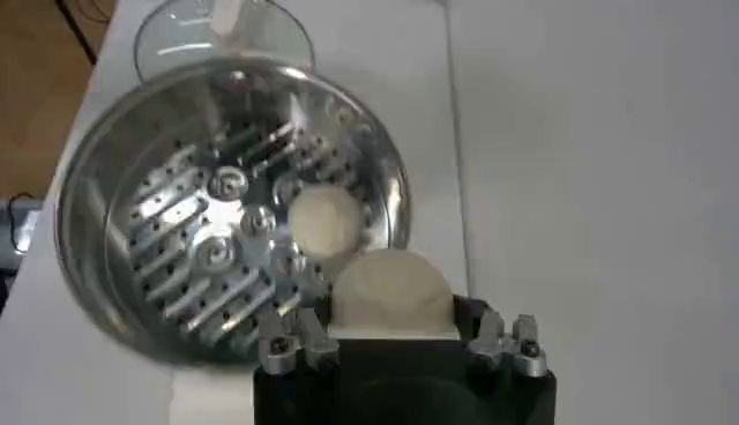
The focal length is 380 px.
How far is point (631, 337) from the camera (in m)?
0.603
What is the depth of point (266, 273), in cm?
38.7
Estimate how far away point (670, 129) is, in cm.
79.5
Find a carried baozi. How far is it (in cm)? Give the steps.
Location: (390, 291)
Endpoints: (333, 288), (452, 294)
Apparent size = √((452 - 333)² + (294 - 288)²) = 119 px
Physical size ≈ 6.1 cm
Distance = focal length · physical size / apparent size = 380 · 6.1 / 119 = 19.5 cm
